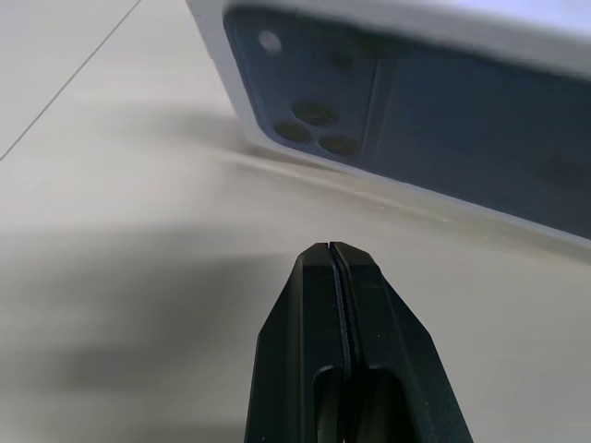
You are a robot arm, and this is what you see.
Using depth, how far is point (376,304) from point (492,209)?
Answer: They're about 9 centimeters apart.
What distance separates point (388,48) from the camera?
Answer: Point (388,48) sits about 8 centimeters away.
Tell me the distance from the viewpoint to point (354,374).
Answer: Looks like 6 centimeters.
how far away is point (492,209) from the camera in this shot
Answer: It's about 13 centimeters away.
